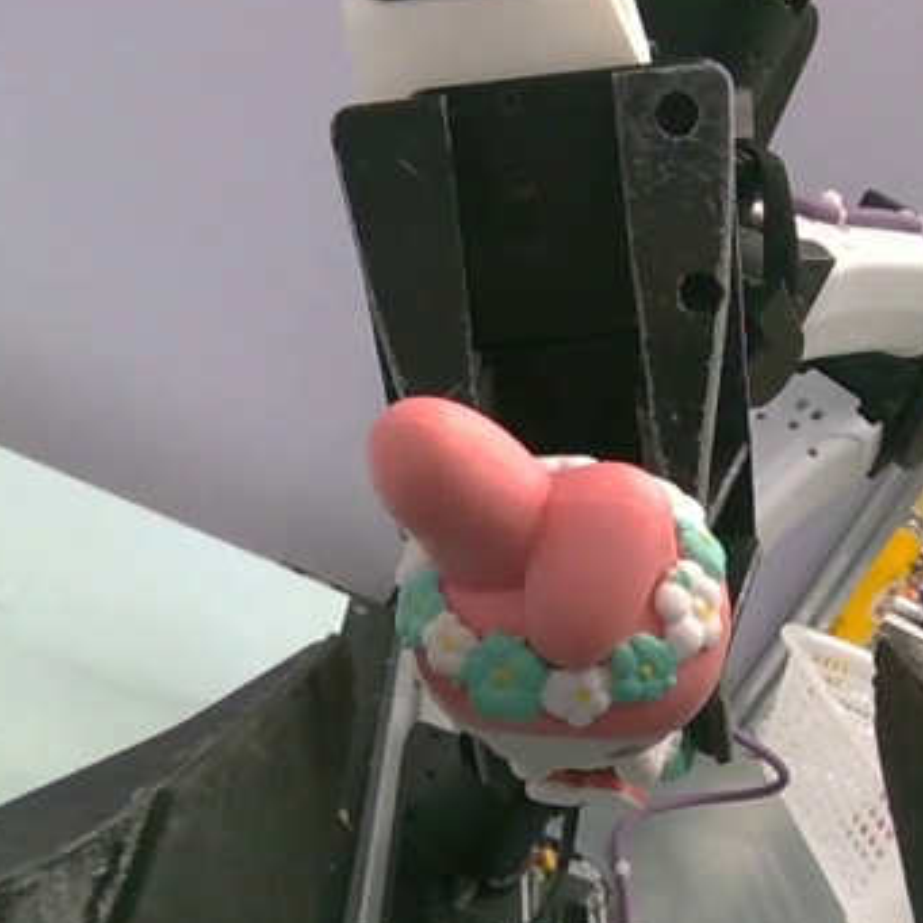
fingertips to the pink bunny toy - 1 in.
